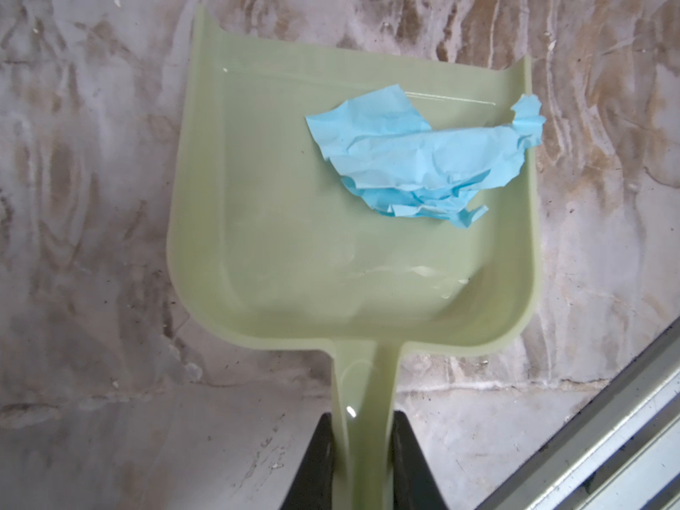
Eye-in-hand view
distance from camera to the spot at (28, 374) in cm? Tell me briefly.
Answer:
13.7 centimeters or so.
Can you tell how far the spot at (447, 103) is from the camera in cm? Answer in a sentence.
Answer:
That's 12.5 centimeters.
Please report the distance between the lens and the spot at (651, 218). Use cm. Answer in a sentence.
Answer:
It's 12.3 centimeters away.
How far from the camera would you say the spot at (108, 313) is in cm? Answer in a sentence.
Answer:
I'd estimate 13.5 centimeters.
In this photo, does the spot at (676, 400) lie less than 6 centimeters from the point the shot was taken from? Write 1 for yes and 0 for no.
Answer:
0
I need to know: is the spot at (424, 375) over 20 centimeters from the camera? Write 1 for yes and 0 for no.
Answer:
0
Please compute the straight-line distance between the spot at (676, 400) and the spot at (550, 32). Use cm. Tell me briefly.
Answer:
Roughly 17.2 centimeters in a straight line.
